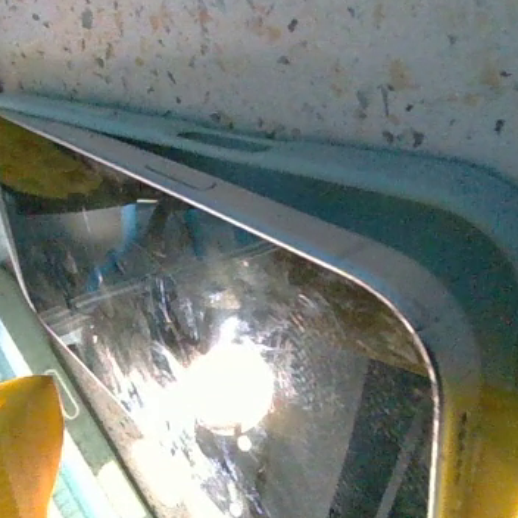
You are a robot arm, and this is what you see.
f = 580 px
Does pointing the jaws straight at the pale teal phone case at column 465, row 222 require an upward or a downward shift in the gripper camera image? up
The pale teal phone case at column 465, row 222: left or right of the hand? right
